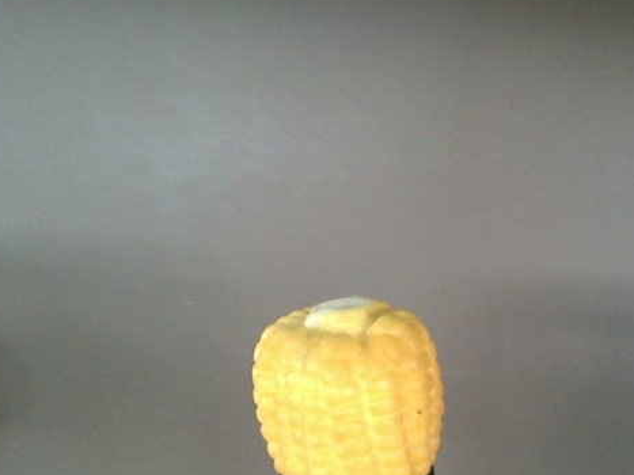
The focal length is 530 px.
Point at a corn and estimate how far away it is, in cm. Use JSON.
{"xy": [346, 379], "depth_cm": 11.9}
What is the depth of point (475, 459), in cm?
39.2
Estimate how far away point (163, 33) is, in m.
0.355
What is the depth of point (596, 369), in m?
0.376
